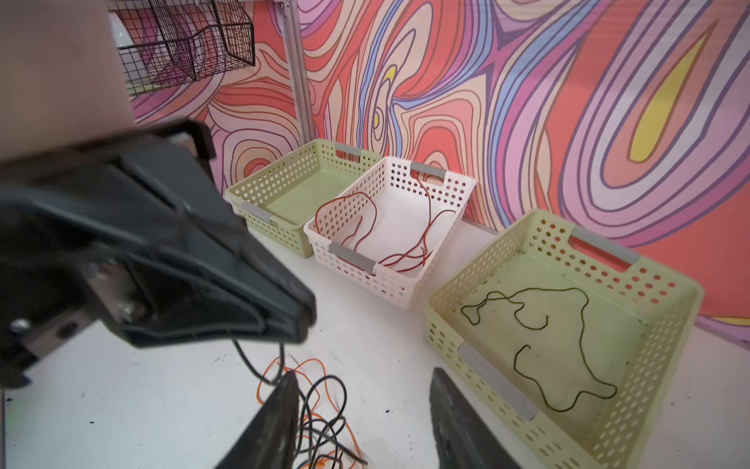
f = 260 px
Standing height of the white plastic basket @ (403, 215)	84mm.
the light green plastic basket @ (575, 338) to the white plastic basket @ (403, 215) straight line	342mm.
